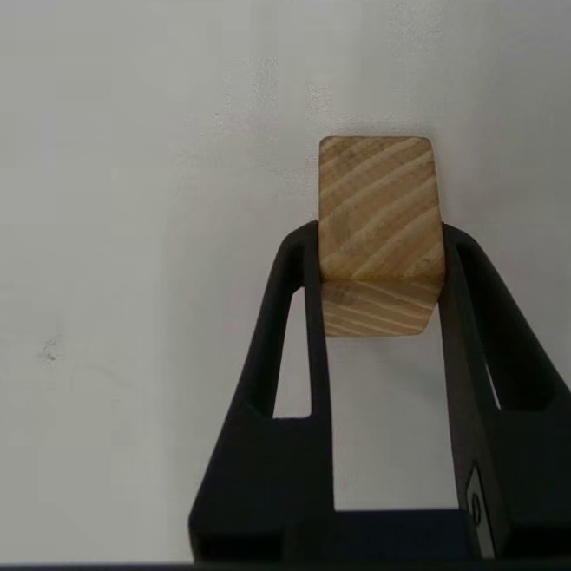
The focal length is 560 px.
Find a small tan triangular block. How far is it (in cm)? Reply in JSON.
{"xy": [382, 206], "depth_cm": 11.6}
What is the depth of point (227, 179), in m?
0.14
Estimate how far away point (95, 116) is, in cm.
14.3
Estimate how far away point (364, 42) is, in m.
0.13
